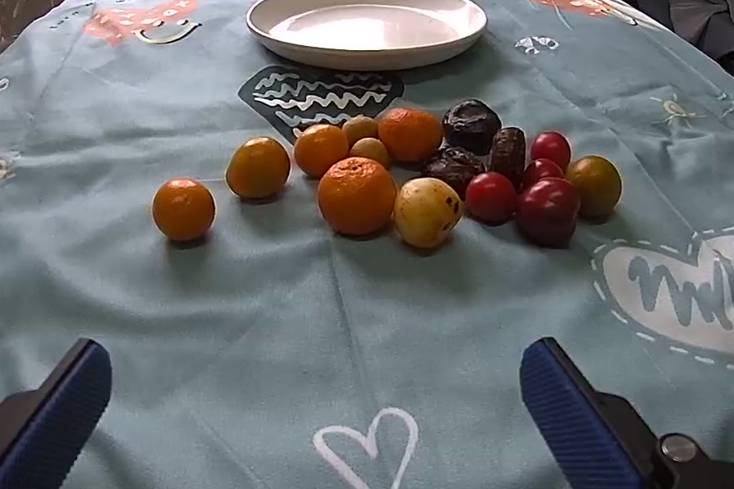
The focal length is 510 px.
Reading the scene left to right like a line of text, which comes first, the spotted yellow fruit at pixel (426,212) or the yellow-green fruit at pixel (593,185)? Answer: The spotted yellow fruit.
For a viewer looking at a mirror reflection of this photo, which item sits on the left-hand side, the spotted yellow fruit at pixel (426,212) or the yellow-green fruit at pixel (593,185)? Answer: The yellow-green fruit.
